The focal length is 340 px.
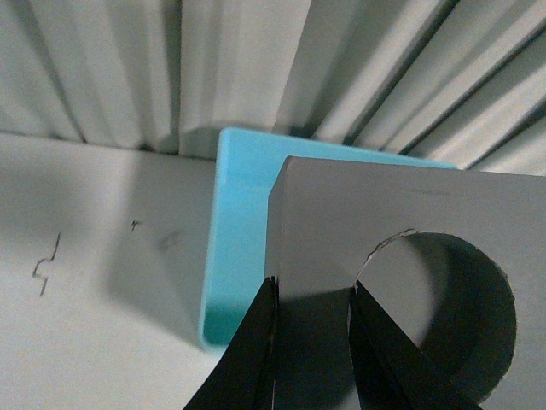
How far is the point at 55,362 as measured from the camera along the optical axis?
32.3cm

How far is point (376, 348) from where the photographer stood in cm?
7.3

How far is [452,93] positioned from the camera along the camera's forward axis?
35.9 centimetres

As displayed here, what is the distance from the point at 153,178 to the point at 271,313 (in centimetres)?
40.5

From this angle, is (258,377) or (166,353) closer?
(258,377)

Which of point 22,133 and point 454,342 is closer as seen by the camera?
point 454,342

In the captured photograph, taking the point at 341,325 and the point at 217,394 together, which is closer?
the point at 217,394

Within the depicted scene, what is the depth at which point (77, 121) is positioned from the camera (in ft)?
1.351

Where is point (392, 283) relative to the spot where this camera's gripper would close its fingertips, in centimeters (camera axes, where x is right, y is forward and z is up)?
(3.0, 0.8, -0.2)

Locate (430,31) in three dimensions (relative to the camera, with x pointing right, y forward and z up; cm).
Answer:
(14.9, 31.9, 16.9)

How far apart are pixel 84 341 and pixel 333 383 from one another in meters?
0.334

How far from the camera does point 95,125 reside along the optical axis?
415 mm

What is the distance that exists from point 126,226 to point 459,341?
38.2 centimetres

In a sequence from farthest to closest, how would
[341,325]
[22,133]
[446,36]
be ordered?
1. [22,133]
2. [446,36]
3. [341,325]

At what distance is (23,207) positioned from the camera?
39.1cm

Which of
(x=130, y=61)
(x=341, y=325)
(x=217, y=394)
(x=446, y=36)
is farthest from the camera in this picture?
(x=130, y=61)

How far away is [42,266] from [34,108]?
0.184 m

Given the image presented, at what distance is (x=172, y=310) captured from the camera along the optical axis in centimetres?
37.2

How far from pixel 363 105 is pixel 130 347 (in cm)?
36.0

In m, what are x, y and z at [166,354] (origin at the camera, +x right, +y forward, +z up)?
(-0.109, 0.349, -0.149)

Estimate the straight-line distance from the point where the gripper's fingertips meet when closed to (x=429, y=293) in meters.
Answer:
0.043

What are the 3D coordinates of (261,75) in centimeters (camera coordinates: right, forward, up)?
(-1.1, 33.6, 13.3)

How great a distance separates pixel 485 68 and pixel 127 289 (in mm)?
438

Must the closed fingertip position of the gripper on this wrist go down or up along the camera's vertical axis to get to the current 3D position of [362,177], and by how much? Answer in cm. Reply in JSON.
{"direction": "up", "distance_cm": 3.1}

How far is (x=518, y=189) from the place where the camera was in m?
0.099

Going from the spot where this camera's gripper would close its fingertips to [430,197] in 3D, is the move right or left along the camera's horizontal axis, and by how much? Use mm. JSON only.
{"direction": "right", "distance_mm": 36}

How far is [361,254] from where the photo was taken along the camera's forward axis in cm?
9.3
